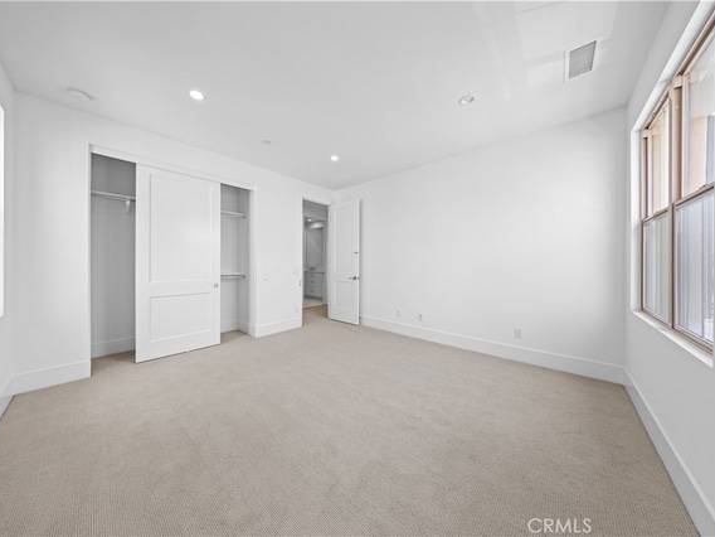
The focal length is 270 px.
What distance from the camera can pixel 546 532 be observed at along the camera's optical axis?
1.23 metres

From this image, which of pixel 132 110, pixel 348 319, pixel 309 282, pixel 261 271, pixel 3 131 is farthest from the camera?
pixel 309 282

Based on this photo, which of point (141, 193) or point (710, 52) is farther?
point (141, 193)

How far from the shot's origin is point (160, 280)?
3.32 m

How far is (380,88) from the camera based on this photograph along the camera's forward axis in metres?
2.40

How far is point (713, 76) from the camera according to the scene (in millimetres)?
1525

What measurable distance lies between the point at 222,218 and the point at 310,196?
1616 millimetres

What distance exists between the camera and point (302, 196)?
498cm

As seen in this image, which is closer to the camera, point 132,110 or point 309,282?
point 132,110

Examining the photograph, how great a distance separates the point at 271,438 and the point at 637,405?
2862 millimetres

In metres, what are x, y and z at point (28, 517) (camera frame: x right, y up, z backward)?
(-1.53, -1.15, -1.21)

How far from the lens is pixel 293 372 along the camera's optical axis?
115 inches

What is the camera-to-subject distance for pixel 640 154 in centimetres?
250

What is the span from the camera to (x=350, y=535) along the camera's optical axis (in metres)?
1.17

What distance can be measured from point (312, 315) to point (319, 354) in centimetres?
266

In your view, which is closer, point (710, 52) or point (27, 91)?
point (710, 52)

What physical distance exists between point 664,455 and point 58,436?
3.86 meters

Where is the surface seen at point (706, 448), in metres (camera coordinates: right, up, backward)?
(1.55, -0.80, -1.25)

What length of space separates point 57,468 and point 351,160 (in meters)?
4.06

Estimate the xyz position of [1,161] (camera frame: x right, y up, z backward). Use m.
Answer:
(-2.95, 0.88, -2.15)

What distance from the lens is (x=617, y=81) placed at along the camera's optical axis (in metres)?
2.36

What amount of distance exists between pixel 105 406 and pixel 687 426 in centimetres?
388

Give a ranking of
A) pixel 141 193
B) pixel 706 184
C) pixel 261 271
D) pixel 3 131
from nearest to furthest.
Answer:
pixel 706 184, pixel 3 131, pixel 141 193, pixel 261 271
